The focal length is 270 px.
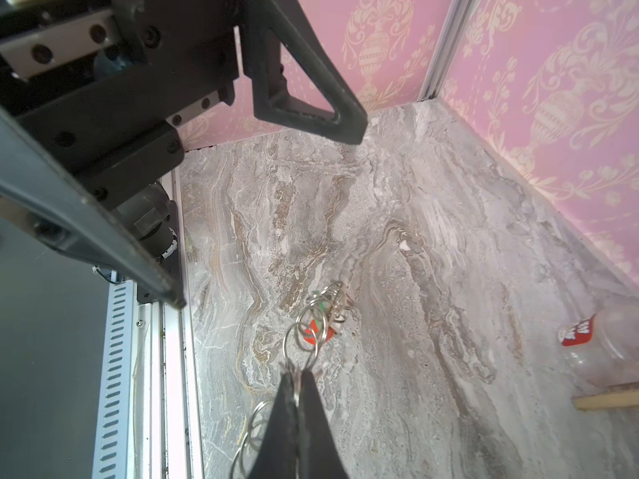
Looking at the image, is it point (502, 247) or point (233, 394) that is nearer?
point (233, 394)

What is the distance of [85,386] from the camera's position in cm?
35.5

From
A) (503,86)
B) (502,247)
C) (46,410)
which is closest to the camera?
(46,410)

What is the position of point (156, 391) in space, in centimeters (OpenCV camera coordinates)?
(-22.9, 19.9, 36.1)

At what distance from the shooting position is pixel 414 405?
38.0 cm

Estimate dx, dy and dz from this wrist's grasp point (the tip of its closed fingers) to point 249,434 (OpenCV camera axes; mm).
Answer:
(-82, 187, 251)

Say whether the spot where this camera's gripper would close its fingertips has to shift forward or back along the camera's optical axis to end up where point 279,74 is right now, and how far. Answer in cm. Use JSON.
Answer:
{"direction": "forward", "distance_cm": 4.7}

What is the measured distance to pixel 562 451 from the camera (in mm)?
367

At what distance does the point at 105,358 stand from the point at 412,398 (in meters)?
0.444

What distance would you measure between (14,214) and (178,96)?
7.9 centimetres

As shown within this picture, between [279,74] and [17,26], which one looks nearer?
[17,26]

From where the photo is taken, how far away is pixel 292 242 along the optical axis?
503mm

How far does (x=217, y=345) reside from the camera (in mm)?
399

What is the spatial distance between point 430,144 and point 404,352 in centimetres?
47.4

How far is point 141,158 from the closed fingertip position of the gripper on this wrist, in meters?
0.114

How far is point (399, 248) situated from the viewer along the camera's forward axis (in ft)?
1.679

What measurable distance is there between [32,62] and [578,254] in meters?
0.720

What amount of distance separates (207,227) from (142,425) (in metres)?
0.303

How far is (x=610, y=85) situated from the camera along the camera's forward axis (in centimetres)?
48.0

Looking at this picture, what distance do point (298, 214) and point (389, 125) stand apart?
14.20 inches

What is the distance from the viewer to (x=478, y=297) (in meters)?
0.470

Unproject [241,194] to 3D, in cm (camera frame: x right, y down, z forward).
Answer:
(-16.8, -8.9, 55.6)

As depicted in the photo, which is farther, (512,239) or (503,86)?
(503,86)

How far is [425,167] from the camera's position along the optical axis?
2.070 ft

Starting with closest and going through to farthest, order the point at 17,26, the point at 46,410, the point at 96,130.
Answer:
the point at 17,26 → the point at 96,130 → the point at 46,410

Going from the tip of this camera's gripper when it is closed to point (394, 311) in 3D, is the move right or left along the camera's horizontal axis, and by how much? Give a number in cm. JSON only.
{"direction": "right", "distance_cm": 12.8}

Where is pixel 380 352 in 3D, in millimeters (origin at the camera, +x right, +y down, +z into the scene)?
(88, 156, 412)
